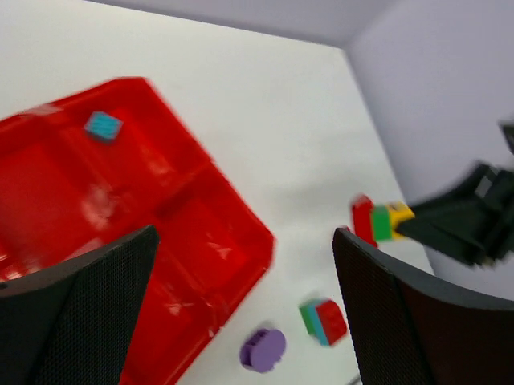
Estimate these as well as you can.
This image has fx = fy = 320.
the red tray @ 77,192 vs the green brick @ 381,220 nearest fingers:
The green brick
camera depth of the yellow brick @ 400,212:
327 millimeters
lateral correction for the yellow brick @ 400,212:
Right: 155 millimeters
